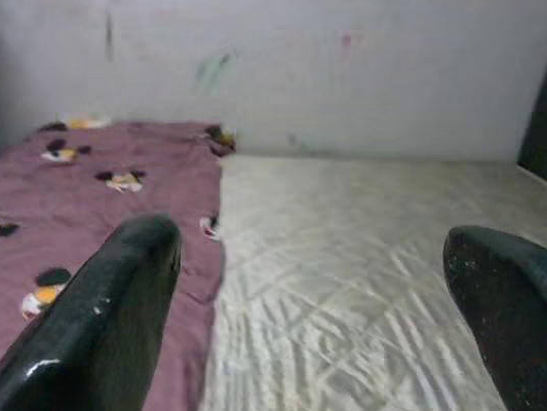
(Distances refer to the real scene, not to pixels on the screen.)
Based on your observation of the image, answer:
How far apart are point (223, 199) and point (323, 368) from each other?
0.57m

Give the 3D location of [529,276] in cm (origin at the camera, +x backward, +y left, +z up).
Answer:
(-6.9, -4.4, -1.2)

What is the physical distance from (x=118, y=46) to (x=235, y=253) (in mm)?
783

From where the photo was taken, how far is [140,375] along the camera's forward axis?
0.255 feet

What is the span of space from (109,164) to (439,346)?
913 millimetres

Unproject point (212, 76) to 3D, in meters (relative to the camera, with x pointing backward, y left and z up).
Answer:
(-1.301, 0.187, 0.399)

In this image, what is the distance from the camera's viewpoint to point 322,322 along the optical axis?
68.8 centimetres

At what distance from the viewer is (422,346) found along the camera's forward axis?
0.65m

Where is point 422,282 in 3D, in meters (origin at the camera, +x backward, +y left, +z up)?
(-0.804, -0.291, -0.150)

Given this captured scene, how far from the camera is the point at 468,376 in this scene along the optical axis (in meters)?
0.60

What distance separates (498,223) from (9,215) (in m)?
1.15

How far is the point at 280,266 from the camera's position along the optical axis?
2.705 ft

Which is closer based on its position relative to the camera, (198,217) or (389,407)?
(389,407)

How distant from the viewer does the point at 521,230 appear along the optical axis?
3.379 feet

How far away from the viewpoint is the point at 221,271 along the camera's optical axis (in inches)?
31.15

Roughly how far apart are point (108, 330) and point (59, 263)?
79.4cm

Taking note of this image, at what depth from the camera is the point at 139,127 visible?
1289mm

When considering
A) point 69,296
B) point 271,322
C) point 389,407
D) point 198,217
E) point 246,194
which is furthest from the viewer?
point 246,194

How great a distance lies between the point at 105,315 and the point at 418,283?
31.96 inches

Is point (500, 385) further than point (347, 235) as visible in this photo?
No

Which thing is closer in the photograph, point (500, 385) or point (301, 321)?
point (500, 385)

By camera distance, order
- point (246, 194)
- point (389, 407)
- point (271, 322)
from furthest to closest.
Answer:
1. point (246, 194)
2. point (271, 322)
3. point (389, 407)

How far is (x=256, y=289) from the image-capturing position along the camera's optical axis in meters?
0.75
